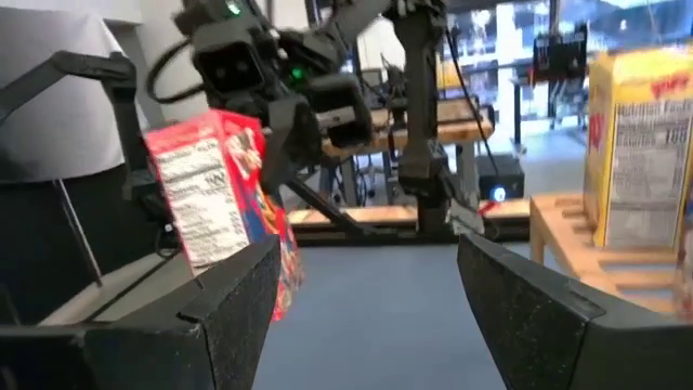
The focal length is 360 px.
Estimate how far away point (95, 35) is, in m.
2.288
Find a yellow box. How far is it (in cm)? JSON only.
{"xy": [641, 82], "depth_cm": 19.6}
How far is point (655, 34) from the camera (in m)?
3.466
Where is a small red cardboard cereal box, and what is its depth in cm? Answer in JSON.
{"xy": [208, 150], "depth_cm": 18.4}
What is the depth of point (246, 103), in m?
0.279
